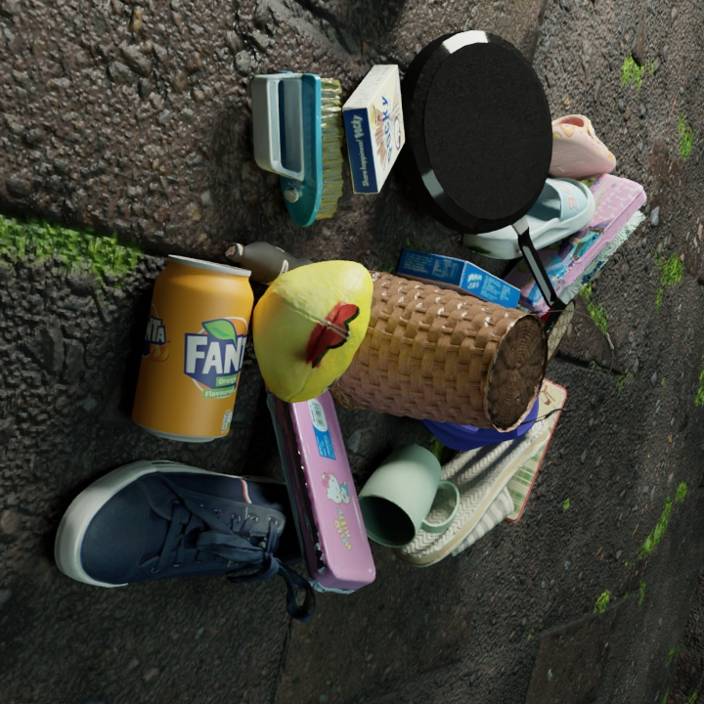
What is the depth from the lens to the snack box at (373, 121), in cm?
86.5
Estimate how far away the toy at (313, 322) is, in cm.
79.3
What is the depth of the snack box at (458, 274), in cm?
106.5
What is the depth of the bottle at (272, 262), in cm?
82.0
